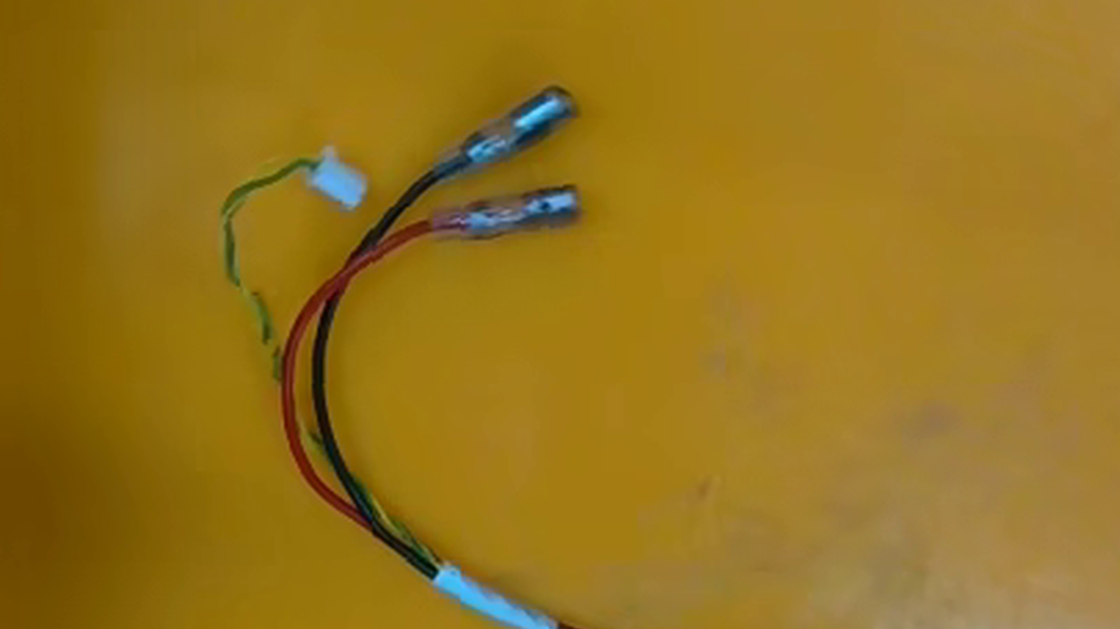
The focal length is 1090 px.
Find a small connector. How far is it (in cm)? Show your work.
Location: (544, 208)
Edge pixels: (435, 226), (576, 203)
Span in pixels = √((576 − 435)² + (226 − 203)²) = 143 px
Physical span ≈ 2.2 cm
Distance = focal length × physical span ÷ span in pixels = 1090 × 2.2 ÷ 143 = 16.8 cm
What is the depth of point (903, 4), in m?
0.15
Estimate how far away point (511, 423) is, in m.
0.18
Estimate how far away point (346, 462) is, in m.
0.19
